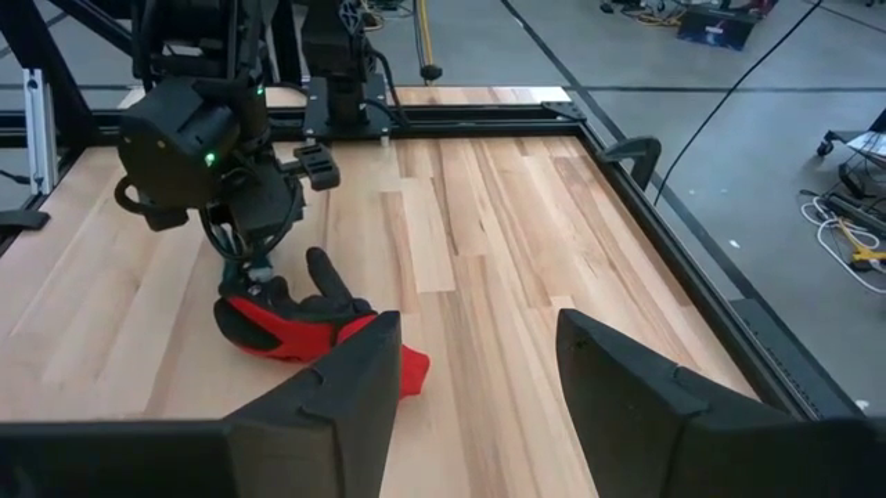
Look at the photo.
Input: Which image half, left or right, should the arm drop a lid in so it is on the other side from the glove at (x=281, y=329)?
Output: right
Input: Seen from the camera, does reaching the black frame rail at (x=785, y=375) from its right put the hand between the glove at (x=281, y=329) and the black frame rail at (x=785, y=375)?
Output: no
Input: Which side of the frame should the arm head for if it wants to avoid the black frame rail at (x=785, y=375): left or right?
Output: left
